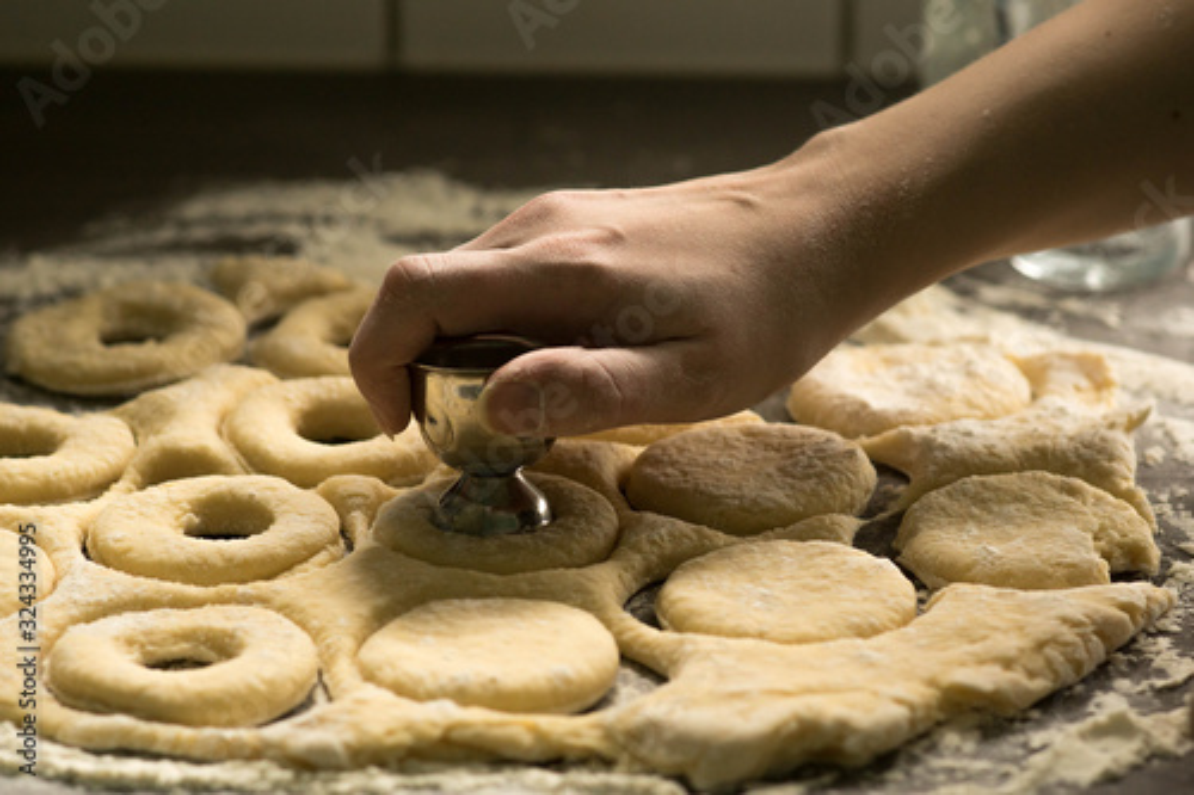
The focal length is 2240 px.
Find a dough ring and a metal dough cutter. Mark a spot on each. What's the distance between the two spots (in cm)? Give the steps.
Dough ring: pixel (187, 664), depth ≈ 64.0 cm
Metal dough cutter: pixel (474, 442), depth ≈ 66.7 cm
Gap across the image ≈ 10.2 cm
Depth gap = 66.7 - 64.0 = 2.7 cm
Total distance = sqrt(gap across the image^2 + depth gap^2) = sqrt(10.2^2 + 2.7^2) = 10.6 cm
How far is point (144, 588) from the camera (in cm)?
66.3
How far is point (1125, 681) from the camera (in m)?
0.630
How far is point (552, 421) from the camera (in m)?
0.650
